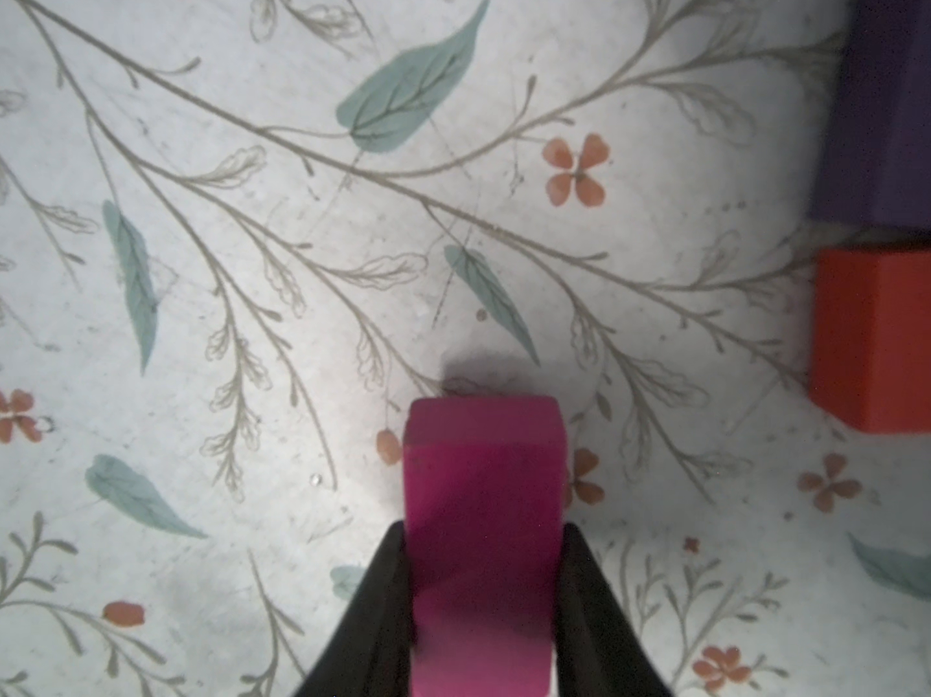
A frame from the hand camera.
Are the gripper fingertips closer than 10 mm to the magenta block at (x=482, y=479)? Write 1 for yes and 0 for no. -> 0
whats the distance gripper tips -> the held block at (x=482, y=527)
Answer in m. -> 0.021 m.
